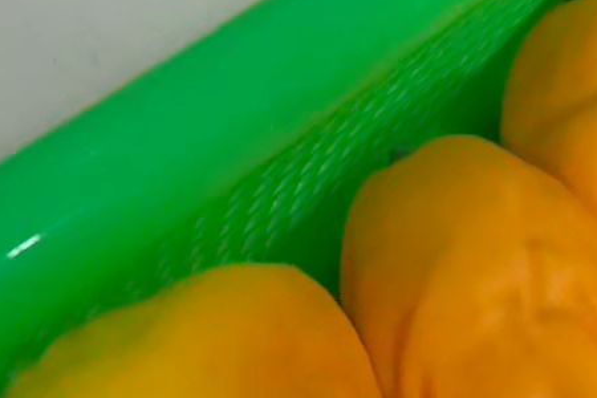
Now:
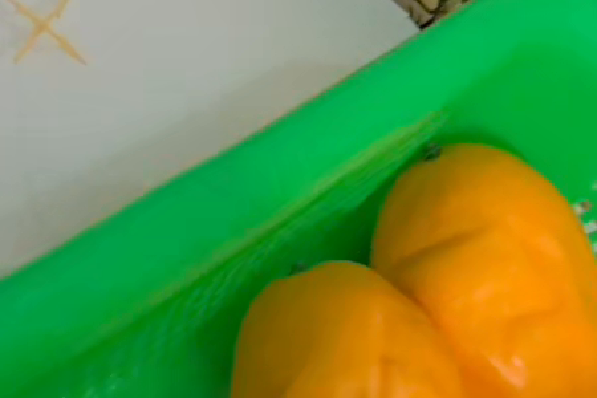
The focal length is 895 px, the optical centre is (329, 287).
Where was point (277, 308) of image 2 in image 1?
[389, 201]
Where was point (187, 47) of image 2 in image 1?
out of view
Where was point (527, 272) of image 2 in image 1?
out of view
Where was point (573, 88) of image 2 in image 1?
out of view
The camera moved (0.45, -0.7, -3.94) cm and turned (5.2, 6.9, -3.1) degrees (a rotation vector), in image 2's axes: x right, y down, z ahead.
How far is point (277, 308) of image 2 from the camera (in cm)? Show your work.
In image 1: (389, 201)
Lens distortion: small, but non-square pixels can throw off triangulation
Depth ≈ 22.6 cm
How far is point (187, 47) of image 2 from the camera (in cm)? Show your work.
In image 1: out of view, so can't triangulate
Depth ≈ 29.1 cm
